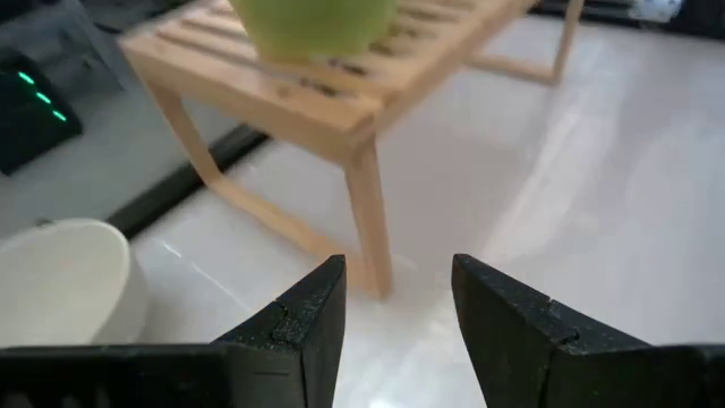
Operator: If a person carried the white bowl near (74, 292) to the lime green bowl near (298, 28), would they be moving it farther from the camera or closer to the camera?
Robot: closer
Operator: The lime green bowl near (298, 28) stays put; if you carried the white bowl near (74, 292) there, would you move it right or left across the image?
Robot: right
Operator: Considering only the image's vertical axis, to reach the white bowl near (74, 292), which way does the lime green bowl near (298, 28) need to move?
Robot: down
